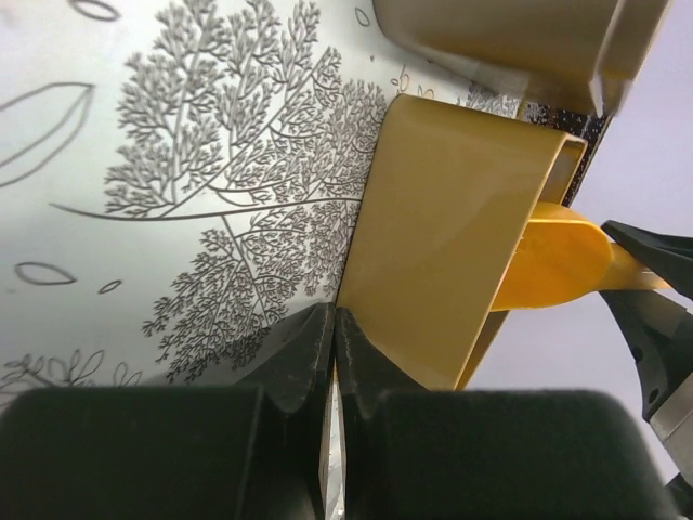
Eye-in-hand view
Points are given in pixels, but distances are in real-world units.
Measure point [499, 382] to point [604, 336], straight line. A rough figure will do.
21 cm
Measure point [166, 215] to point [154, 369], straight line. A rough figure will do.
4 cm
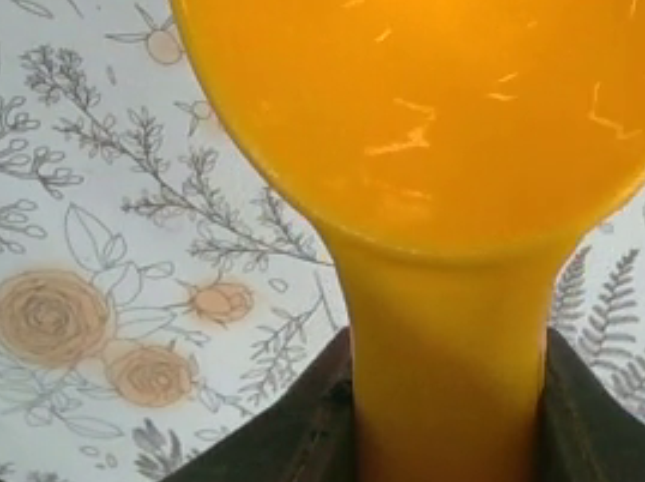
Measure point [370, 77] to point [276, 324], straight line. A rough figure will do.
25 cm
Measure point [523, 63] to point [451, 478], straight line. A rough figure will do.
5 cm
